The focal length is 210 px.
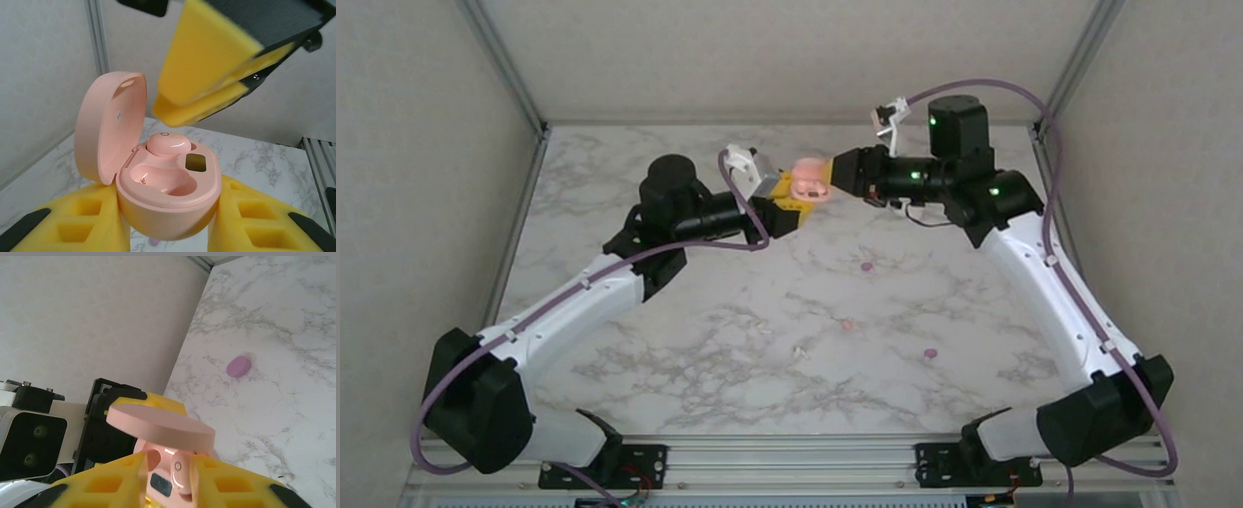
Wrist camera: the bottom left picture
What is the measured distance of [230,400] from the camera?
51.3 cm

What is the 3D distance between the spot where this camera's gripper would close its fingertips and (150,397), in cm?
5.6

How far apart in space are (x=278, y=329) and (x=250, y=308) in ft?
0.393

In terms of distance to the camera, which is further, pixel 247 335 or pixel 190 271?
pixel 190 271

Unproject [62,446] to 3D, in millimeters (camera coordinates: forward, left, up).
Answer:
(162, 85, -51)

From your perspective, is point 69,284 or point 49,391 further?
point 69,284

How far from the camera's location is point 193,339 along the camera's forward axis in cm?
72.4

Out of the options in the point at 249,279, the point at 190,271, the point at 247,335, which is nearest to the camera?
the point at 247,335

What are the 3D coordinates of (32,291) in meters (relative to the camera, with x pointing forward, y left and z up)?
(0.560, 0.377, 0.250)

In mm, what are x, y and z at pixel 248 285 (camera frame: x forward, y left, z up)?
(577, -224, 274)

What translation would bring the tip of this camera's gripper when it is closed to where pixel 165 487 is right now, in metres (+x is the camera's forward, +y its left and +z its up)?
(0.017, 0.003, -0.021)

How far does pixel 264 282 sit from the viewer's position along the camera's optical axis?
52.8cm

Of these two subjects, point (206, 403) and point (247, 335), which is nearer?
point (247, 335)

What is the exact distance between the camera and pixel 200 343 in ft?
2.238

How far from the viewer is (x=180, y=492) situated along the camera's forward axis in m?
0.103

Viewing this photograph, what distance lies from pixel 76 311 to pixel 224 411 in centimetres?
52.5

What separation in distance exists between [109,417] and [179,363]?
66.1cm

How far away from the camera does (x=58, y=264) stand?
57.7 centimetres

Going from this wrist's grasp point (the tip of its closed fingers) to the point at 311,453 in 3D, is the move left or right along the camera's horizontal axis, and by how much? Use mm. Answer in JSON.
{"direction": "right", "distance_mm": 239}

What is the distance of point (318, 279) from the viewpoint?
415mm

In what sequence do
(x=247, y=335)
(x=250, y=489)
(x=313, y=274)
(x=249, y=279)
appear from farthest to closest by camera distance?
(x=249, y=279) > (x=247, y=335) > (x=313, y=274) > (x=250, y=489)

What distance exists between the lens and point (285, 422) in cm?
38.9

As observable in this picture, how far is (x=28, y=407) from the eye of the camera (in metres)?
0.138

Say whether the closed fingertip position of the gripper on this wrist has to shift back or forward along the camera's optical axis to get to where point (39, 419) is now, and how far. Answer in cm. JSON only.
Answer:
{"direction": "forward", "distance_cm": 4.0}

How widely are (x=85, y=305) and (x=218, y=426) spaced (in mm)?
533

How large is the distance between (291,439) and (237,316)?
355 millimetres

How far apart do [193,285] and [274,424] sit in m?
0.624
